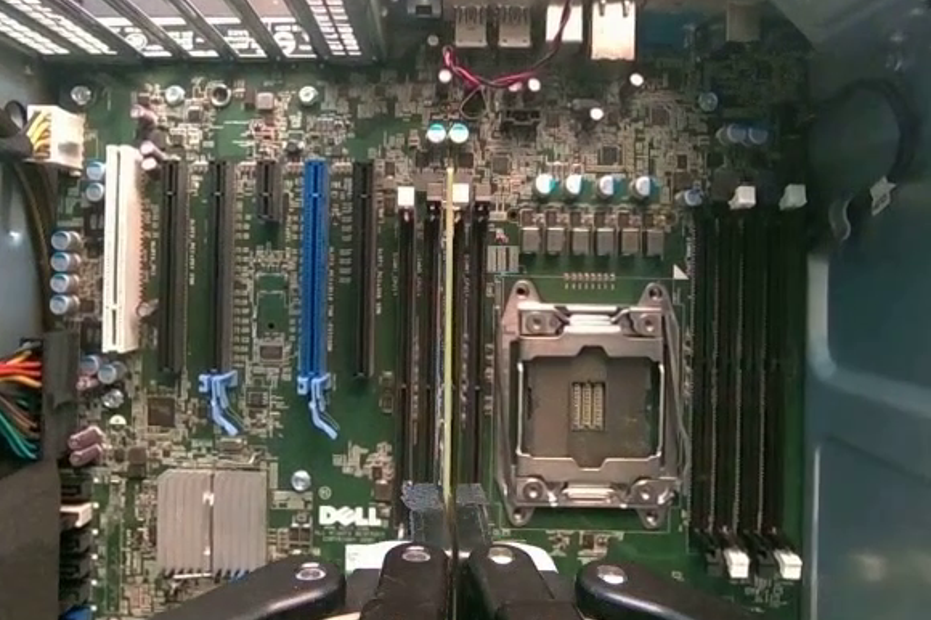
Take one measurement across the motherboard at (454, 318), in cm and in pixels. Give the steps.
Physical size ≈ 31.7 cm
Edge pixels: (65, 318), (801, 318)
Size in the image = 801 - 65 = 736 px
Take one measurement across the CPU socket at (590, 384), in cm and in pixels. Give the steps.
Physical size ≈ 8.4 cm
Edge pixels: (588, 506), (593, 304)
Size in the image = √((593 - 588)² + (506 - 304)²) = 202 px
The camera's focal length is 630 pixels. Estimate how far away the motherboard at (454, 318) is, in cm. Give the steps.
Depth = focal length × physical size / size in the image = 630 × 31.7 / 736 = 27.1 cm
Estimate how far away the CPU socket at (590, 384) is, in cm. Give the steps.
Depth = focal length × physical size / size in the image = 630 × 8.4 / 202 = 26.2 cm
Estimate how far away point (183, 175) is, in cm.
26.9
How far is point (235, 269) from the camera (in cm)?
27.3
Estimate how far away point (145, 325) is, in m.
0.273
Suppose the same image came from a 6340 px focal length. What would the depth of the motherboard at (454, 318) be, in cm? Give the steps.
Depth = focal length × physical size / size in the image = 6340 × 31.7 / 736 = 273.1 cm
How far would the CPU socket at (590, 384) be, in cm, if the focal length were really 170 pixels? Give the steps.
Depth = focal length × physical size / size in the image = 170 × 8.4 / 202 = 7.1 cm
